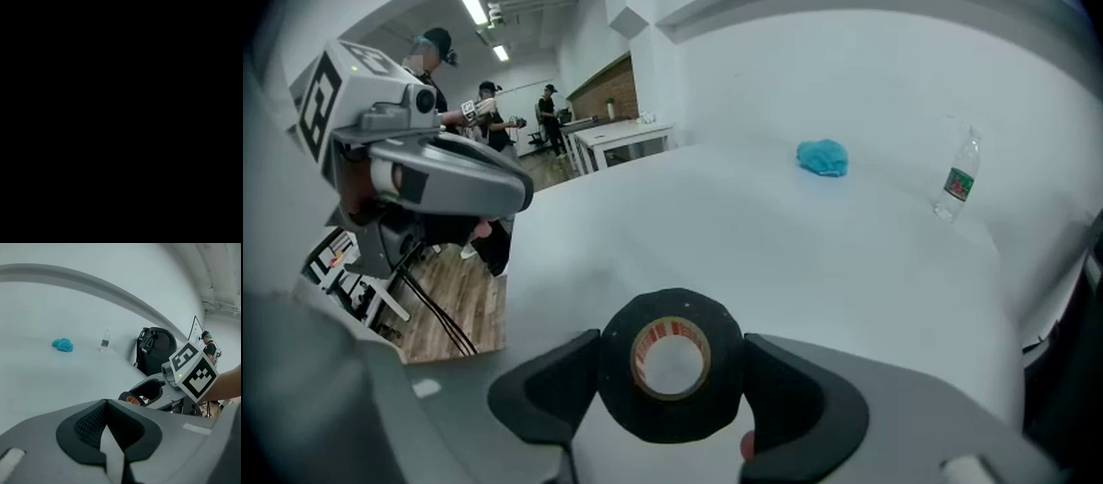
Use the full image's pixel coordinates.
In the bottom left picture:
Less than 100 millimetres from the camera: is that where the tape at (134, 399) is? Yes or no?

No

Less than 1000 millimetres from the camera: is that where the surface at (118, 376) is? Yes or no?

Yes

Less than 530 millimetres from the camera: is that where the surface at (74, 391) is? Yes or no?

Yes

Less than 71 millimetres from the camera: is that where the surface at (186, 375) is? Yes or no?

No

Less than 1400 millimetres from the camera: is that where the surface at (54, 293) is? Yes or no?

Yes

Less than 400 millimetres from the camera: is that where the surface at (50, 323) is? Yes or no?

No

